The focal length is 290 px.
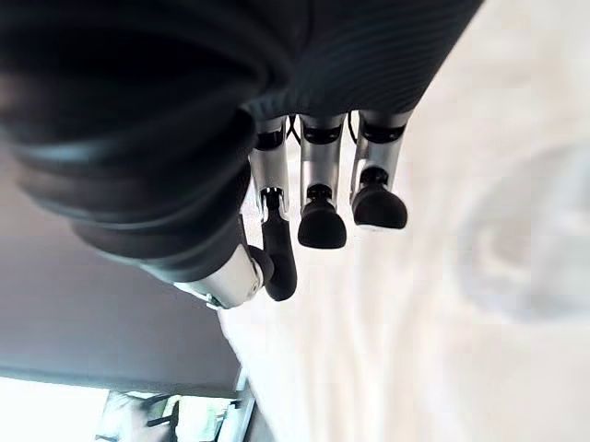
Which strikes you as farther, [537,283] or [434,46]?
[537,283]

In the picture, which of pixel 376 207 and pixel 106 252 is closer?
pixel 106 252

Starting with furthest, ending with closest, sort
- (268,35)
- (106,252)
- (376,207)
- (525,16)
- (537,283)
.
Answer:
(525,16) → (537,283) → (376,207) → (106,252) → (268,35)

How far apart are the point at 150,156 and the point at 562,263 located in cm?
18.9

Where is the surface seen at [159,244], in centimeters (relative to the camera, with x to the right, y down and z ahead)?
(-2.7, 0.2, 6.5)

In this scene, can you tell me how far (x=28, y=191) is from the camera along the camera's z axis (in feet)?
0.195

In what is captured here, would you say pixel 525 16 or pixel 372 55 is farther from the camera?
pixel 525 16

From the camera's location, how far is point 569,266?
0.461ft

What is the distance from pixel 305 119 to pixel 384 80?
0.158ft

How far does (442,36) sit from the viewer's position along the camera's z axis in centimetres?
6.8

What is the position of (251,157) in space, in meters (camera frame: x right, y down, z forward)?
(-0.013, -0.035, 0.130)

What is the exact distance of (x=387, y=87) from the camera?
0.080 metres

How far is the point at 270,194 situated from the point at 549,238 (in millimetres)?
146

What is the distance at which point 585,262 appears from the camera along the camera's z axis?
13.5 cm

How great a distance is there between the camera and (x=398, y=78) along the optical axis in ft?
0.256

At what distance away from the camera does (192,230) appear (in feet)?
0.214

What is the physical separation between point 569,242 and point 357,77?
147 millimetres

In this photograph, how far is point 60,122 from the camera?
4.3 cm

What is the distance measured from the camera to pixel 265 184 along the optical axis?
14.2 cm

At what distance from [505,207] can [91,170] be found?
0.680 ft

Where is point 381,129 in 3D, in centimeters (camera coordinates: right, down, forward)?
(4.2, -4.4, 12.1)

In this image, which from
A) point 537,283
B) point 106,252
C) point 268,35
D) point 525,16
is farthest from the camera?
point 525,16

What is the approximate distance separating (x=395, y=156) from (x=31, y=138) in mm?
127
